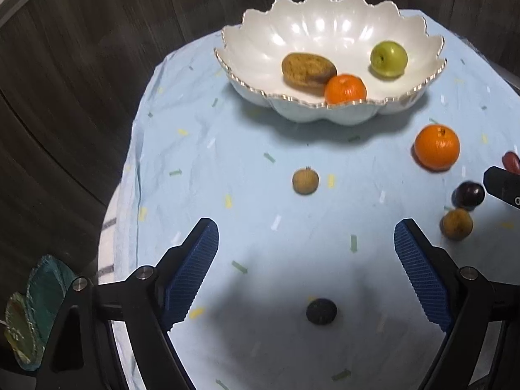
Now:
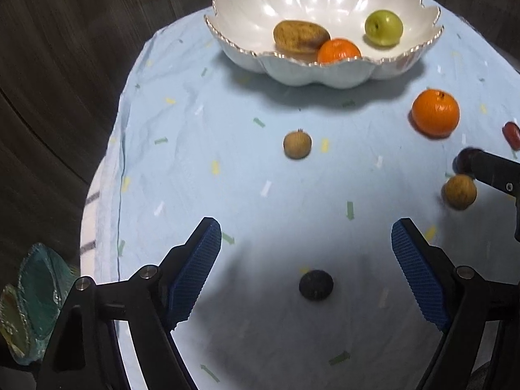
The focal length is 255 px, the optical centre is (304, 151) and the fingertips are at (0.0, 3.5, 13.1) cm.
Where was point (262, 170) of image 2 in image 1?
[272, 204]
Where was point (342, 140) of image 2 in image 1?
[347, 175]
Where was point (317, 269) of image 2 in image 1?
[322, 298]
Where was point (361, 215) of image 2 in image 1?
[364, 248]
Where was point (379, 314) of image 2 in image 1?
[377, 337]
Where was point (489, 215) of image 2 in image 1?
[486, 244]
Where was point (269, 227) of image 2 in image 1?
[278, 259]
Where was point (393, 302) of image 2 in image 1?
[390, 327]
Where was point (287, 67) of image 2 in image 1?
[295, 107]
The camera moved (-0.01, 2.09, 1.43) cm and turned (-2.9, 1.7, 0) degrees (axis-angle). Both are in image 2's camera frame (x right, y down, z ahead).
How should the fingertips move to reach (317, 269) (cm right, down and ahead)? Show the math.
Match in image 1: (322, 298)
Lens distortion: too large to triangulate
Depth: about 15.9 cm
Right of the camera: about 0.8 cm
Down from the camera: about 8.0 cm
Offset = (right, down, depth) - fingertips = (0.8, 8.0, 15.9) - (0.0, 3.5, 13.1) = (0.8, 4.5, 2.8) cm
Would the fingertips close on that exact spot? no
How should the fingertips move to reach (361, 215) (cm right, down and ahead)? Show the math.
Match in image 1: (364, 248)
Lens distortion: too large to triangulate
Depth: about 18.0 cm
Right of the camera: about 4.2 cm
Down from the camera: about 4.7 cm
Offset = (right, down, depth) - fingertips = (4.2, 4.7, 18.0) - (0.0, 3.5, 13.1) = (4.2, 1.2, 4.9) cm
Would the fingertips close on that exact spot? no
